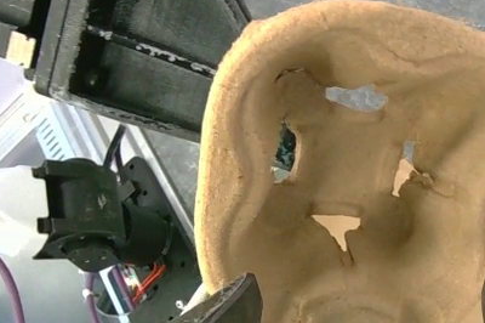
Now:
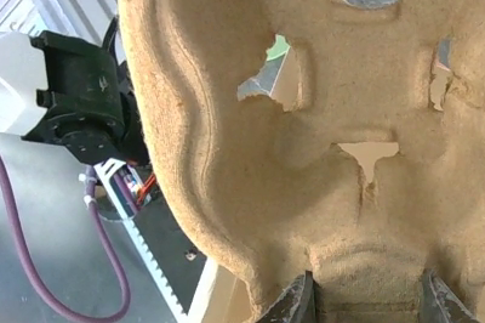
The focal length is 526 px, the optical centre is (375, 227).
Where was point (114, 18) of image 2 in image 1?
[121, 120]
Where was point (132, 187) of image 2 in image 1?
[130, 283]
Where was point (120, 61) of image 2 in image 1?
[125, 161]
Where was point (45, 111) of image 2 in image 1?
[46, 236]
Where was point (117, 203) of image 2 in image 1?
[114, 298]
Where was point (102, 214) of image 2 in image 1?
[99, 309]
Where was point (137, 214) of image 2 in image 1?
[132, 311]
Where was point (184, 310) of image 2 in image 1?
out of view
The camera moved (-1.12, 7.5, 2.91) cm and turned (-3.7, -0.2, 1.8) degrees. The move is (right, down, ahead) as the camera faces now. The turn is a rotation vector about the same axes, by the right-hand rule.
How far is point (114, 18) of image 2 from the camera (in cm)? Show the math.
In image 1: (121, 120)
Lens distortion: small
Corrected for the turn = (121, 120) rotated by (3.7, 0.2, -1.8) degrees = (116, 93)
Shift in y = 93 − 18 = 75 px
Pixels from centre = 93 − 227 = -134 px
Depth = (focal length × move down − pixels from centre × move ahead) / shift = (526 × 7.5 − (-134) × 2.91) / 75 = (3945 − (-389.94)) / 75 = 4334.94 / 75 = 57.8 cm
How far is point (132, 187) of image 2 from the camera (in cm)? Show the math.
In image 1: (130, 283)
Lens distortion: small
Corrected for the turn = (130, 283) rotated by (3.7, 0.2, -1.8) degrees = (135, 256)
Shift in y = 256 − 187 = 69 px
Pixels from centre = 256 − 227 = 29 px
Depth = (focal length × move down − pixels from centre × move ahead) / shift = (526 × 7.5 − 29 × 2.91) / 69 = (3945 − 84.39) / 69 = 3860.61 / 69 = 56.0 cm
